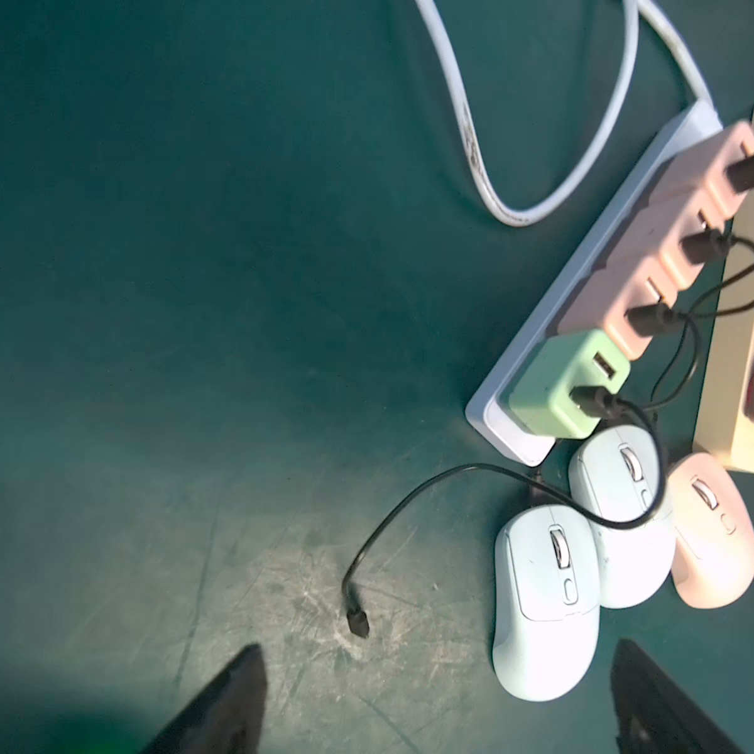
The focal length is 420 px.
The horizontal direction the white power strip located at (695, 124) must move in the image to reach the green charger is left.
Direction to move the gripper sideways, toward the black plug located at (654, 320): right.
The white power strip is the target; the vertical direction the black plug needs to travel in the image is up.
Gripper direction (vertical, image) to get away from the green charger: down.
